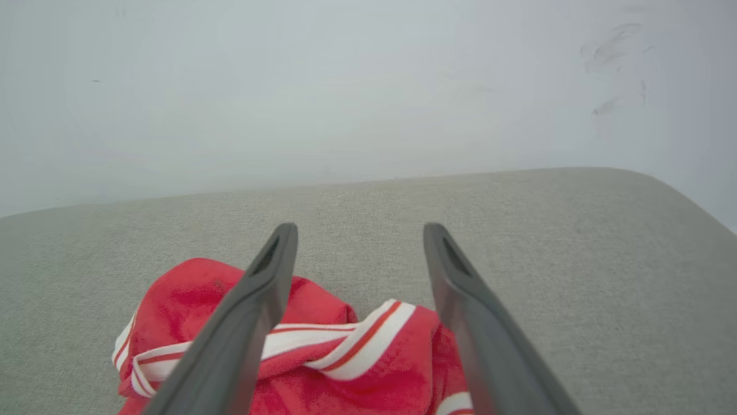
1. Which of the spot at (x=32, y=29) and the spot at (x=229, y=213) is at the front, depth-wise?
the spot at (x=229, y=213)
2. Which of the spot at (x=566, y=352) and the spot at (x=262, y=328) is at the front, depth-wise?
the spot at (x=262, y=328)
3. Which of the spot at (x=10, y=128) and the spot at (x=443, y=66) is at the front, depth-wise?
the spot at (x=443, y=66)
